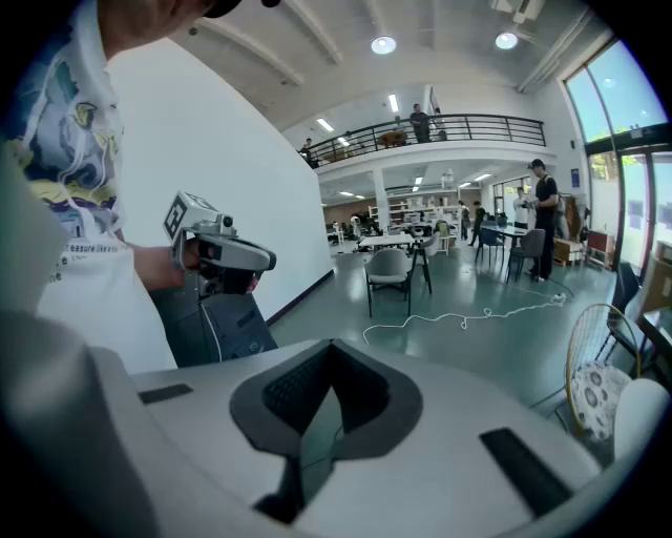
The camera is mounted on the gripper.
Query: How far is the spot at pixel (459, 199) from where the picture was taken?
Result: The depth of the spot at pixel (459, 199) is 11.0 ft.
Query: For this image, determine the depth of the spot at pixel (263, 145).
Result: The z-distance from the camera to the spot at pixel (263, 145) is 5.8 ft.
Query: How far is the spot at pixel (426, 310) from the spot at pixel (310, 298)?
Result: The segment joining the spot at pixel (426, 310) and the spot at pixel (310, 298) has a length of 5.5 ft.
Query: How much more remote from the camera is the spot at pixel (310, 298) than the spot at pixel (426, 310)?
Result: The spot at pixel (310, 298) is farther from the camera than the spot at pixel (426, 310) by 2.6 ft.
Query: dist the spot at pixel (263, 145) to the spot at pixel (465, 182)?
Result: distance from the spot at pixel (263, 145) to the spot at pixel (465, 182) is roughly 22.6 ft
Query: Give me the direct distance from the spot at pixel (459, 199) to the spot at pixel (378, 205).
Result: A string stretched from the spot at pixel (459, 199) to the spot at pixel (378, 205) would measure 7.3 ft.
